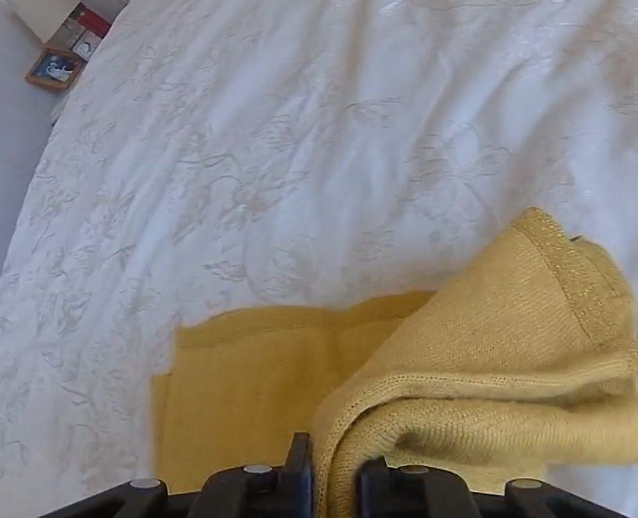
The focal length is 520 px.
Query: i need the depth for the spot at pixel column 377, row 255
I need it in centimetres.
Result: 30.6
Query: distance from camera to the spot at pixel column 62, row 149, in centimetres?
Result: 79.0
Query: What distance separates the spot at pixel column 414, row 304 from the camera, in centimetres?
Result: 27.2
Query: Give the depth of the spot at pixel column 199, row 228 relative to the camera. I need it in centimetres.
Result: 43.3
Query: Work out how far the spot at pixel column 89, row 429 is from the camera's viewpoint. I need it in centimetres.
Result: 41.8
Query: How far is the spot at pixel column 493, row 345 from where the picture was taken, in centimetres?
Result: 15.2
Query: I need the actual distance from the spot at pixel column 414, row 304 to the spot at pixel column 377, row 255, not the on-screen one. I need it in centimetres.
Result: 4.6
